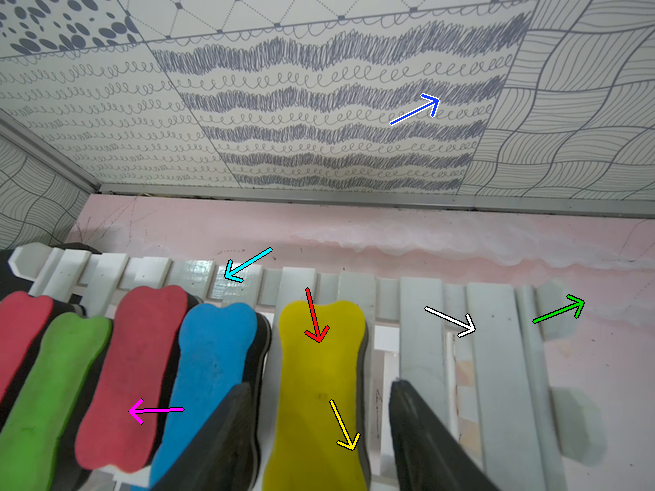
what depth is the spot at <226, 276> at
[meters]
around 0.156 metres

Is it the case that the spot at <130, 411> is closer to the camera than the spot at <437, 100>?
yes

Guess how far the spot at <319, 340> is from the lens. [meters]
around 0.113 metres

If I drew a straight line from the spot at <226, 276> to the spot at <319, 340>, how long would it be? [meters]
around 0.072 metres

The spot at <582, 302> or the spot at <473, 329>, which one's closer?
the spot at <473, 329>

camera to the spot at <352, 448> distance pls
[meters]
around 0.095 metres

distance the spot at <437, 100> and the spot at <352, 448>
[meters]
around 0.352 metres

